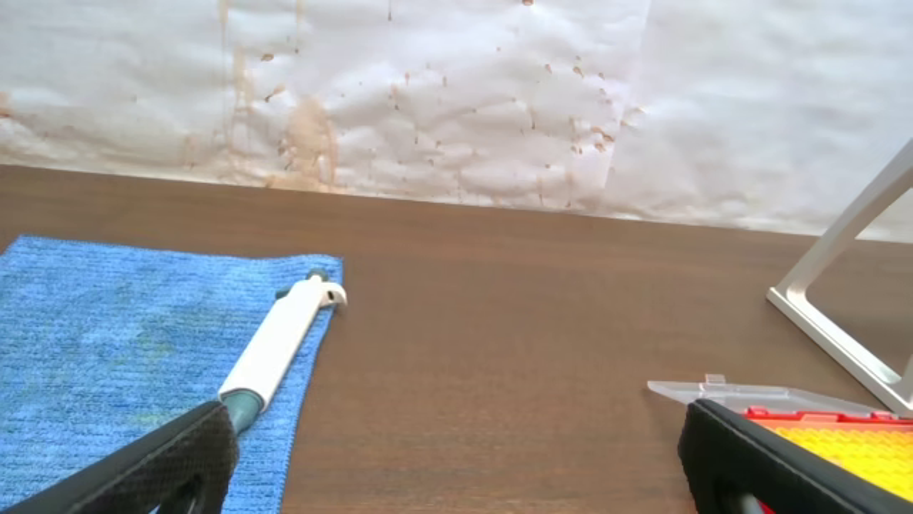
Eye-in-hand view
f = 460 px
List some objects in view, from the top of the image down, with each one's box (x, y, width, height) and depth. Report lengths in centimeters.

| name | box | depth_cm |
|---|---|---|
| white metal stand | [767, 140, 146, 277] | 45.9 |
| blue cloth | [0, 237, 342, 277] | 32.0 |
| clear plastic lid | [648, 374, 234, 43] | 36.3 |
| red and yellow box | [745, 407, 168, 94] | 26.8 |

